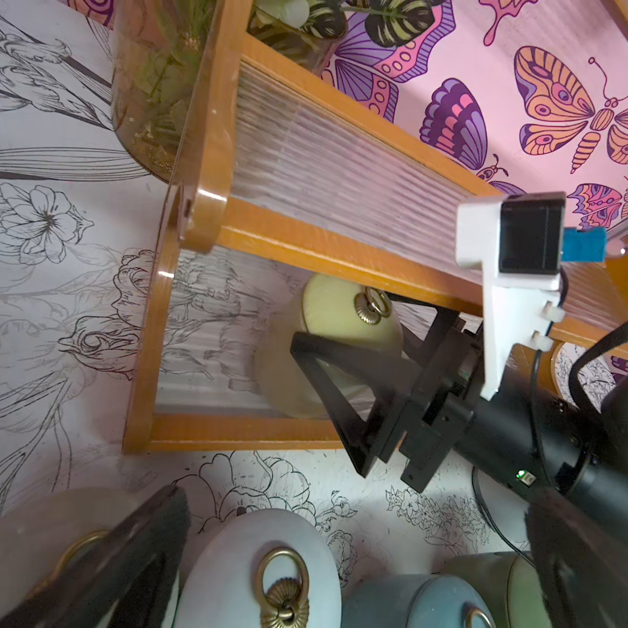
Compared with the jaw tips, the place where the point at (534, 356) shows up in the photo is higher.
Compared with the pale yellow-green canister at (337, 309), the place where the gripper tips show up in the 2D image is lower.
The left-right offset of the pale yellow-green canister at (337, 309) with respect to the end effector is 1.4 cm left.
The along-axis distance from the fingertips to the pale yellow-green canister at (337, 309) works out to 13.0 cm.
